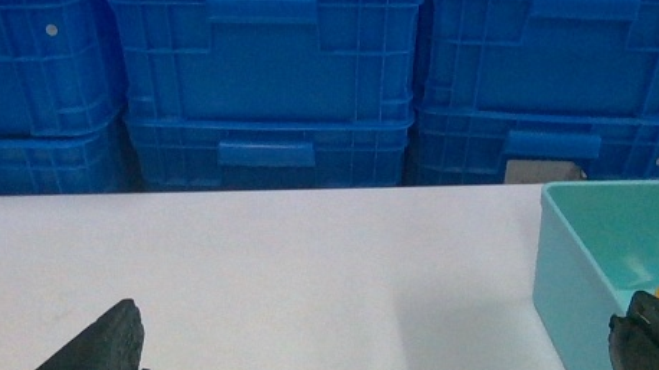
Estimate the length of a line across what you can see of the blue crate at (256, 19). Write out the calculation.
True size ≈ 28.6 cm
Opposite edges: (119, 21), (416, 18)
Size in pixels = √((416 - 119)² + (21 - 18)²) = 297 px
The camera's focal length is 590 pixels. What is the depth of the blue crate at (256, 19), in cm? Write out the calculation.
Depth = focal length · true size / size in pixels = 590 · 28.6 / 297 = 56.8 cm
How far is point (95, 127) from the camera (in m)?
0.57
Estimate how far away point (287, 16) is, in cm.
54.0
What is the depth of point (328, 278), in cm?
48.1
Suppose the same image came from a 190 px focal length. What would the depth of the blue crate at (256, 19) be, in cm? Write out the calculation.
Depth = focal length · true size / size in pixels = 190 · 28.6 / 297 = 18.3 cm
